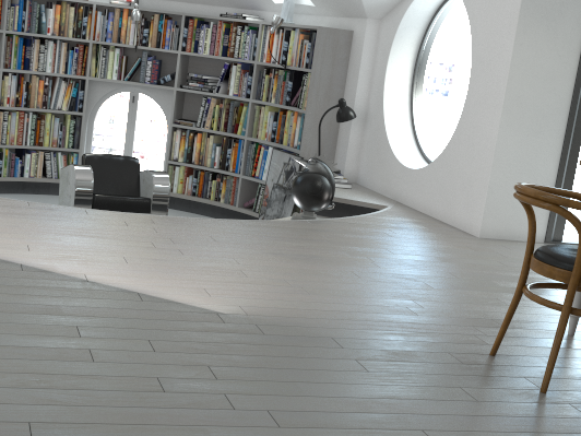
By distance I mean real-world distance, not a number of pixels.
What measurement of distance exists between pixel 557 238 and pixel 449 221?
76cm

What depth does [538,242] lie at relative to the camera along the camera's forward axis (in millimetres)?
7084

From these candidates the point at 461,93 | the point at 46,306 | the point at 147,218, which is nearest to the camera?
the point at 46,306

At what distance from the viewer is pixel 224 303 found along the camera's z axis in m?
4.25

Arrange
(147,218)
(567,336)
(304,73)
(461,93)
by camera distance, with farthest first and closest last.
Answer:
(461,93) > (304,73) > (147,218) > (567,336)

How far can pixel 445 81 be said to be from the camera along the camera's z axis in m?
32.9

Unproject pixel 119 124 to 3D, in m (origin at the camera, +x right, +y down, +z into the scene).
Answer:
(-6.13, -3.37, 34.39)

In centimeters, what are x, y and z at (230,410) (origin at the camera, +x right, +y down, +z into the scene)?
(-19, 60, 303)

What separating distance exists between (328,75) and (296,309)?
4.98 meters

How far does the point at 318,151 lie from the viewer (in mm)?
8579

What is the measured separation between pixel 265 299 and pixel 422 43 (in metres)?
4.71

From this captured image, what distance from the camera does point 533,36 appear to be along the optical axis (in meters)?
6.73

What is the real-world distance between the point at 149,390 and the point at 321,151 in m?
6.20

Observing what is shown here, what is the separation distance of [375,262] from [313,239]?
55 cm

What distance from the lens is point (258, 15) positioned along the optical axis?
10046mm

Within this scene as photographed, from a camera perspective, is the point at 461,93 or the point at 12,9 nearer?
the point at 12,9

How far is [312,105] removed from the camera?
9.00 meters

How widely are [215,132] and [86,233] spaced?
4847mm

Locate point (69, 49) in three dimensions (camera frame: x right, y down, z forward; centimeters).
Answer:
(-231, -176, 997)

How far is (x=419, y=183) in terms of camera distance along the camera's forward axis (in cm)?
782

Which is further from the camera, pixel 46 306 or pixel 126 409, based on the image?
pixel 46 306

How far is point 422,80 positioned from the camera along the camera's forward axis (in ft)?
72.7

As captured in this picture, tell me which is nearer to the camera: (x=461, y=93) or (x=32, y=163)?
(x=32, y=163)
